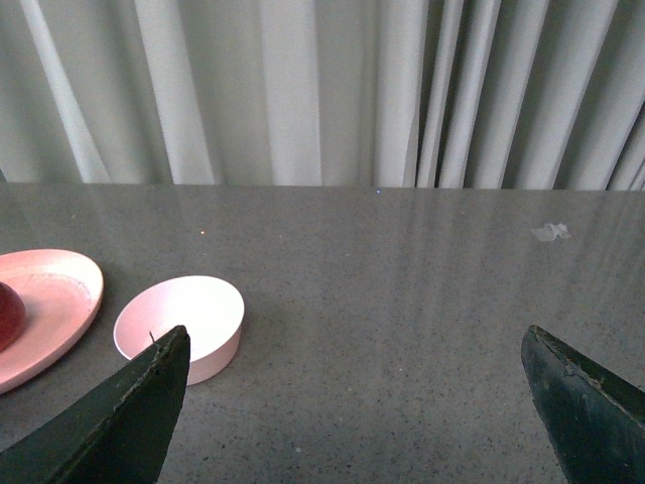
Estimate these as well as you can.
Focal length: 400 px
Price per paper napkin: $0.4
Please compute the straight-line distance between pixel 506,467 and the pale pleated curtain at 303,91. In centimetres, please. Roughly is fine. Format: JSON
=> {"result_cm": 56}
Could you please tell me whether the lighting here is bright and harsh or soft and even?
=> The lighting is soft and fairly even.
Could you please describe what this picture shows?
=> Two dark gripper fingers reach over a dark grey speckled surface with a pink bowl-like container, a pink dish holding a round dark red object, and pale pleated curtains behind.
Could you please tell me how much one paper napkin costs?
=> One paper napkin costs $0.4.
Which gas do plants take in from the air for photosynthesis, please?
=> Carbon dioxide
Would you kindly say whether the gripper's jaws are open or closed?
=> The jaws are open, with a wide gap between them.
